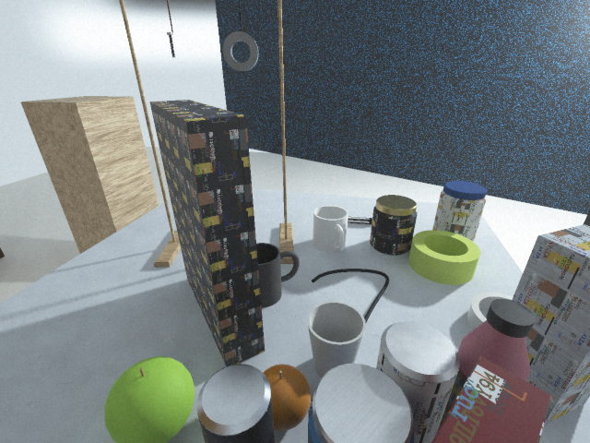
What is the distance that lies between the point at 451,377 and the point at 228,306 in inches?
9.05

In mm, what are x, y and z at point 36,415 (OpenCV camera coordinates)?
(-289, 217, 334)

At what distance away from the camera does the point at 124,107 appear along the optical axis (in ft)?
5.868

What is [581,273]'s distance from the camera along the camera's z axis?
264 millimetres

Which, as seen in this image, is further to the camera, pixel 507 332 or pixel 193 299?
pixel 193 299

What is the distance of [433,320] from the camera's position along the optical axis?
1.492ft

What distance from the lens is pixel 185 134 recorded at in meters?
0.260

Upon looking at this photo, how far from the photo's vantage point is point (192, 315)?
0.471 meters

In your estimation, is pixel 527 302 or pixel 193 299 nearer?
pixel 527 302

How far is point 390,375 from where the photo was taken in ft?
0.849

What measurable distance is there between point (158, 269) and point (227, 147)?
0.404m

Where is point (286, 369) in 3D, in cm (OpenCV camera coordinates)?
(-0.9, 15.8, 32.0)

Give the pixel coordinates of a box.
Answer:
[215, 219]

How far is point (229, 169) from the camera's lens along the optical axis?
282mm

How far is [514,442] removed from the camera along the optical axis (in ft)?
0.510

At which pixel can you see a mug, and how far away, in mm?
[330,229], 602 mm

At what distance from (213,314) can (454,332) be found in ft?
1.118

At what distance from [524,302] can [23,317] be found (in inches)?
27.18

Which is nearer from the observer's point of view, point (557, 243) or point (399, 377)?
point (399, 377)
